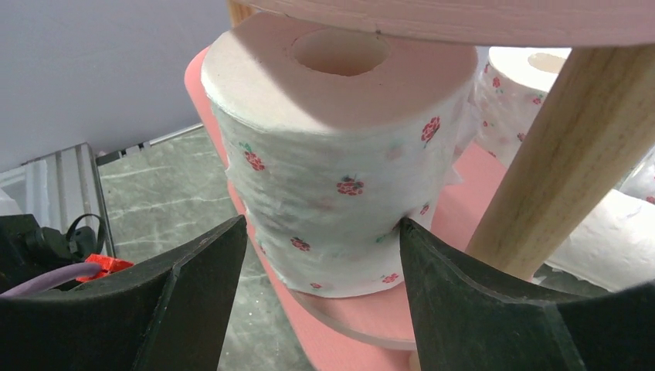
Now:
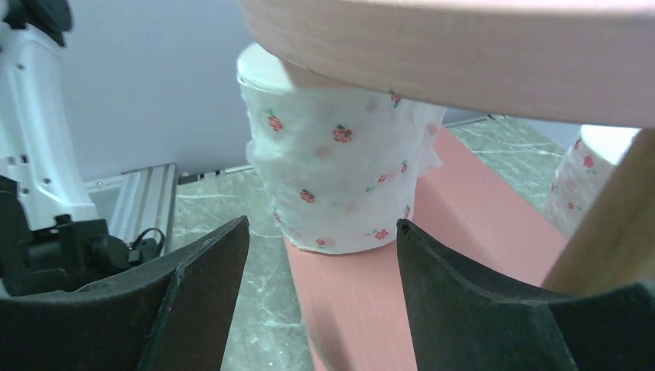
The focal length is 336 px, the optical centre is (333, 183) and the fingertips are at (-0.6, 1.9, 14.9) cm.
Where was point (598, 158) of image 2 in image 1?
[504, 78]
